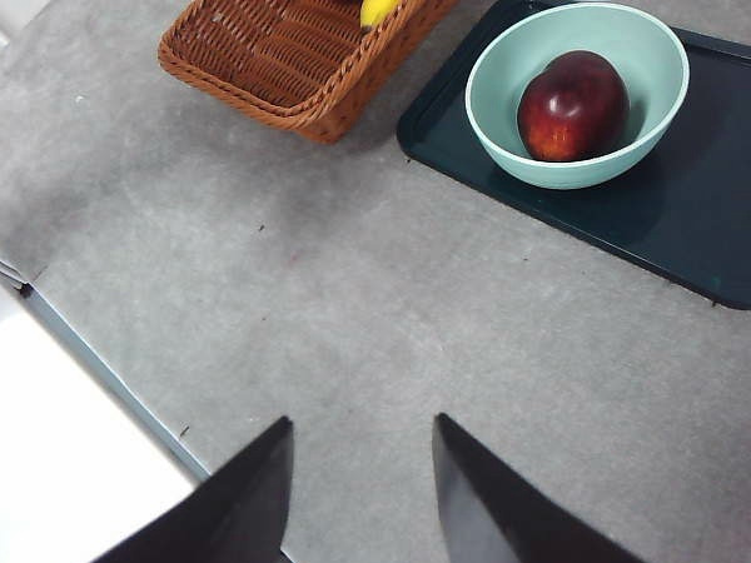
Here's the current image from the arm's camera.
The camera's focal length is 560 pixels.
The plum: how far in front of the fingers, along the direction the hand points?
Approx. 9.2 inches.
left/right + up/down from the tool axis to the teal bowl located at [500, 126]
3.6 inches right, then 1.7 inches up.
How far forward must the end effector still travel before its fingertips draw level with the teal bowl?
Approx. 11.2 inches.
sideways move needed to align with the plum?
4.7 inches right.
